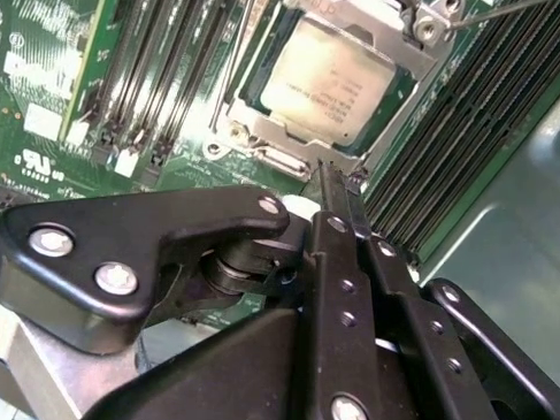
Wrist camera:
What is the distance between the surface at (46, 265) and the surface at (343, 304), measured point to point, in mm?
about 51 mm
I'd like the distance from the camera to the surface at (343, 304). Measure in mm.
about 87 mm
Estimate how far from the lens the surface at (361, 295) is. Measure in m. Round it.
about 0.09 m
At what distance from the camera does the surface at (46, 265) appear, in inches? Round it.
about 3 in
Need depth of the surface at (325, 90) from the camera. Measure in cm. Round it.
about 18 cm
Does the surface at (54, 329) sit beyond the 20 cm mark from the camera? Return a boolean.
false
